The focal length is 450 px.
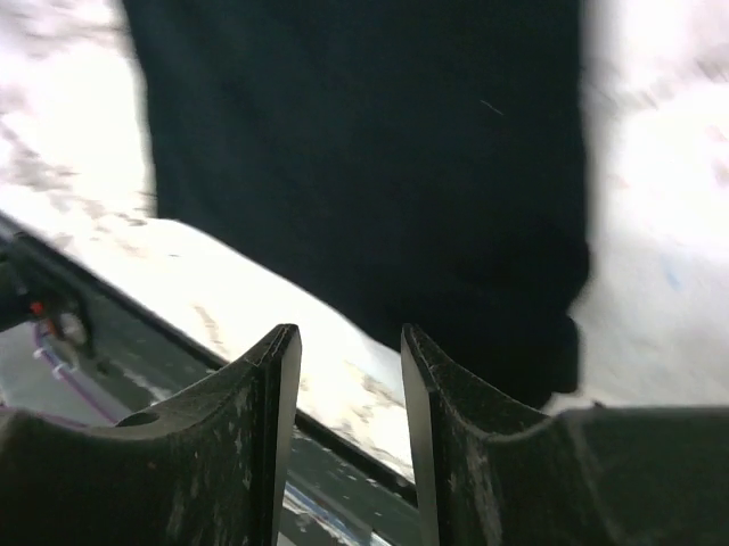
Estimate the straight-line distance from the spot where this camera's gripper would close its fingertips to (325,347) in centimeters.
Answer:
6.5

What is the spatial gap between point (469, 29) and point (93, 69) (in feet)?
0.646

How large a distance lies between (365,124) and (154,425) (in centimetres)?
11.1

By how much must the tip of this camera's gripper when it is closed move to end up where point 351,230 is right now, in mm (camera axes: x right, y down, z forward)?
(0, -37, 19)

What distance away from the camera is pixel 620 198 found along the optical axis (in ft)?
0.379

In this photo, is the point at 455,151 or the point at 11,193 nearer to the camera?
the point at 455,151

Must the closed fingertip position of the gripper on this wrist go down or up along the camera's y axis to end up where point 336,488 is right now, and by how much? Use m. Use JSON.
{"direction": "down", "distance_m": 0.106}

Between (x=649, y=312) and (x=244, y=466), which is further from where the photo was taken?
(x=649, y=312)

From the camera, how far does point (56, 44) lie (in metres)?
0.228

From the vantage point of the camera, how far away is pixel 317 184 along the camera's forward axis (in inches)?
6.56

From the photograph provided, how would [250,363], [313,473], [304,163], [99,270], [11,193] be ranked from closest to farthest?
[250,363] < [304,163] < [313,473] < [99,270] < [11,193]

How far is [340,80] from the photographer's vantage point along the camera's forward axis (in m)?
0.142

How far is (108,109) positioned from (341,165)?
0.150 meters

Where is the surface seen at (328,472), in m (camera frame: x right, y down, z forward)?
(-0.023, 0.115, 0.259)

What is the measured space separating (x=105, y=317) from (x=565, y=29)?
366 millimetres

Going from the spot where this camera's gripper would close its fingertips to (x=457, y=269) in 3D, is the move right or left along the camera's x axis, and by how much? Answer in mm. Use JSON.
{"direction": "right", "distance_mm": 36}

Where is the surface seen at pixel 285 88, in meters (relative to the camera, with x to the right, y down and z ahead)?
(-0.029, -0.065, 0.155)

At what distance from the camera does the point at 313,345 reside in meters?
0.214

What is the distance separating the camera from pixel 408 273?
163 mm

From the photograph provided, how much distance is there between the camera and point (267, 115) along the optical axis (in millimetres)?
164

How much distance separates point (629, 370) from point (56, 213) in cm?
36.4

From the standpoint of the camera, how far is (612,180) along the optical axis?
115 millimetres

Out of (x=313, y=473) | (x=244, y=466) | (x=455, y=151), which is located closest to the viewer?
(x=244, y=466)

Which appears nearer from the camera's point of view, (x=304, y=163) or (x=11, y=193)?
(x=304, y=163)

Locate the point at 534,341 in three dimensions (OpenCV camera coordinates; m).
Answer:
(0.055, 0.022, 0.147)

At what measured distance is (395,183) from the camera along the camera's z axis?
149 millimetres

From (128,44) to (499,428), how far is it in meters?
0.229
